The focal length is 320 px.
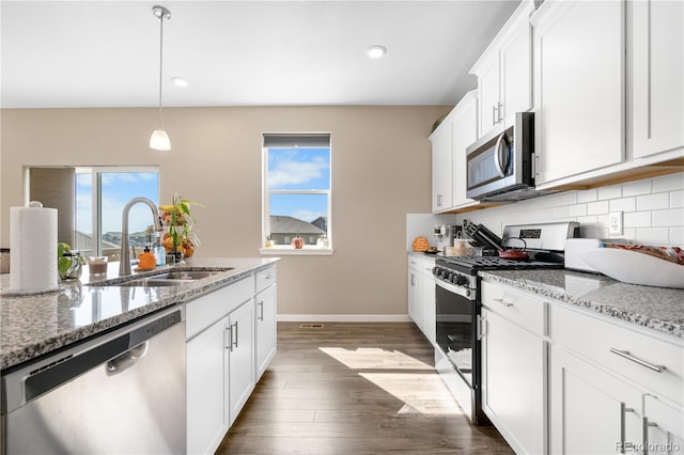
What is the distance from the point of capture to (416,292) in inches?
137

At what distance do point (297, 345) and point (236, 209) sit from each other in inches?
74.5

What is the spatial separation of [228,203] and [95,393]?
3405 mm

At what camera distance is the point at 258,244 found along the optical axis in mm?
3973

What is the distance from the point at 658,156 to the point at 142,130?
4773mm

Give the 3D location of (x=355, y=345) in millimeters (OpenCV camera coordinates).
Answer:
(129, 1142, 3049)

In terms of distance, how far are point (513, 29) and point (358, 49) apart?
49.7 inches

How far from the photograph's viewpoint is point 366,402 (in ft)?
6.67

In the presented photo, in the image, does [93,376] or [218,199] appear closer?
[93,376]

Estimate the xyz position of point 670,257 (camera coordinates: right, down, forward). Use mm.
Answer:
(1240, 115, 1189)

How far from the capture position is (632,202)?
156cm

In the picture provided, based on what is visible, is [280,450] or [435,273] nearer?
[280,450]

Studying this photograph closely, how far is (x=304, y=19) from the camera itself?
236 cm

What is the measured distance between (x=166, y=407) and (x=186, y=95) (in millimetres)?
3557

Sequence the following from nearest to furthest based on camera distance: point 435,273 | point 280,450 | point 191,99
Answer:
point 280,450 < point 435,273 < point 191,99

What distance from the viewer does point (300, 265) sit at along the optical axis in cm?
395

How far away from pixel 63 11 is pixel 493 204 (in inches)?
145

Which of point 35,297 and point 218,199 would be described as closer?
point 35,297

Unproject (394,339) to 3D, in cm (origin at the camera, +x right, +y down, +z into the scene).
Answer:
(54, 115, 324)

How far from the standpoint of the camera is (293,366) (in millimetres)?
2559

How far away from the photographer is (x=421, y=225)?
391 cm

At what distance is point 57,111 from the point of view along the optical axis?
4008 millimetres

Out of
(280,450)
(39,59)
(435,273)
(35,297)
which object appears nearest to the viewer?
(35,297)
